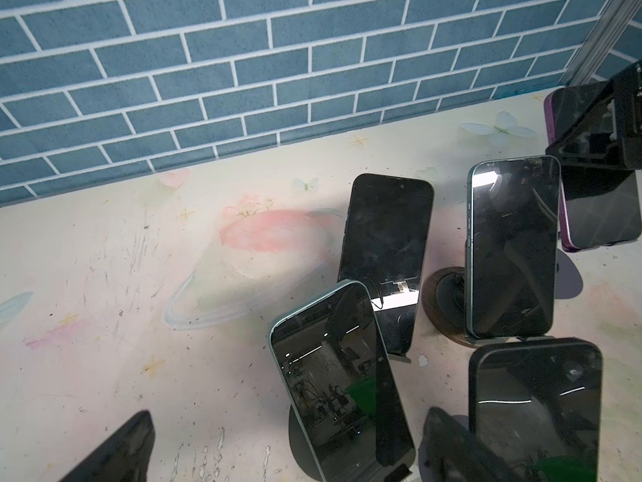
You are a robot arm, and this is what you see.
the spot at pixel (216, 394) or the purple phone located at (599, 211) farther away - the purple phone located at (599, 211)
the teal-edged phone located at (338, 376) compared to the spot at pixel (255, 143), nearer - the teal-edged phone located at (338, 376)
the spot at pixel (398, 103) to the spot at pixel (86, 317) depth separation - 290 mm
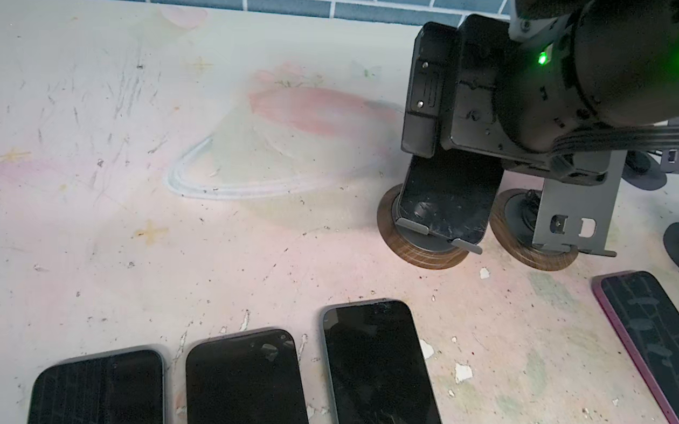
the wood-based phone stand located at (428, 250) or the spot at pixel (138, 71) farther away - the spot at pixel (138, 71)
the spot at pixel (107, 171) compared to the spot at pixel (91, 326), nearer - the spot at pixel (91, 326)
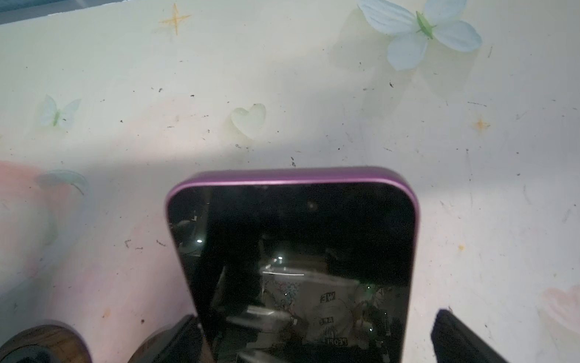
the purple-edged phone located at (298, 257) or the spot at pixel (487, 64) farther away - the spot at pixel (487, 64)
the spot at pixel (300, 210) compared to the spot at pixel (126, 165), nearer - the spot at pixel (300, 210)
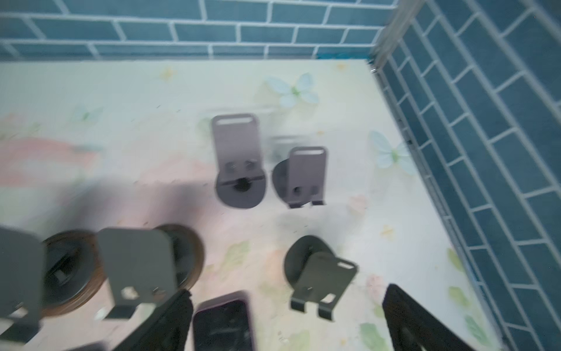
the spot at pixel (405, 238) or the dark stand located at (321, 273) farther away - the spot at pixel (405, 238)
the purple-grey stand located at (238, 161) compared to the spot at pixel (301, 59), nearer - the purple-grey stand located at (238, 161)
